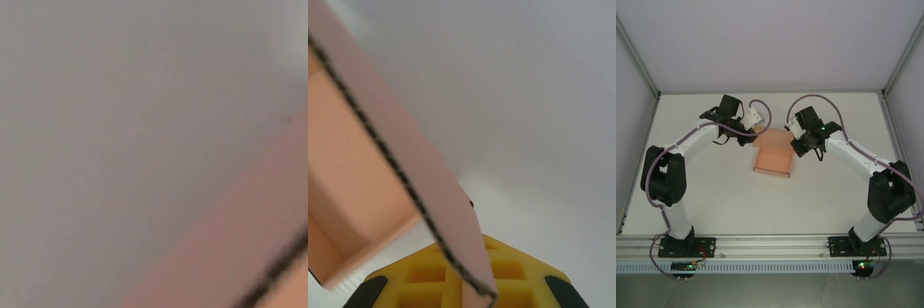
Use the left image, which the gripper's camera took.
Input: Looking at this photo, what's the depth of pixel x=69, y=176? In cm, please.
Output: The estimated depth of pixel x=69, y=176 from the camera is 22.5 centimeters.
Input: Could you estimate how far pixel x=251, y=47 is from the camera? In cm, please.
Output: Pixel x=251, y=47 has a depth from the camera of 25.9 centimeters.
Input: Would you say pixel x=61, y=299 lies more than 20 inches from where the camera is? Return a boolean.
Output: false
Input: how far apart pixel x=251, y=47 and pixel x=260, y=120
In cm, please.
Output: The straight-line distance between pixel x=251, y=47 and pixel x=260, y=120 is 3.2 centimeters.
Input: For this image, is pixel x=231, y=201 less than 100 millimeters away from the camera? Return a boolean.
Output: false
